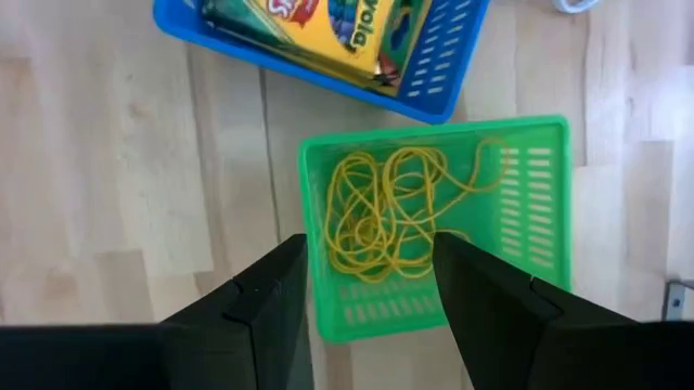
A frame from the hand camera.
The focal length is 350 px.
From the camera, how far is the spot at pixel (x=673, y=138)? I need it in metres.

0.270

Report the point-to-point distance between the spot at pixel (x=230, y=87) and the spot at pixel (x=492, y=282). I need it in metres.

0.202

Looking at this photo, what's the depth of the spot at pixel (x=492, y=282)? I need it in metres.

0.073

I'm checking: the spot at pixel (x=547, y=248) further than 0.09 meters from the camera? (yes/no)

Yes

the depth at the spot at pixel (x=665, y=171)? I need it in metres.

0.273

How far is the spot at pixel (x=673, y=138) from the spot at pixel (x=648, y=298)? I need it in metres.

0.130

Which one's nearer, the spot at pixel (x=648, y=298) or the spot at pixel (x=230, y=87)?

spot at pixel (x=230, y=87)

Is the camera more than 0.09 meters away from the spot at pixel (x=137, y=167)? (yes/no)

Yes

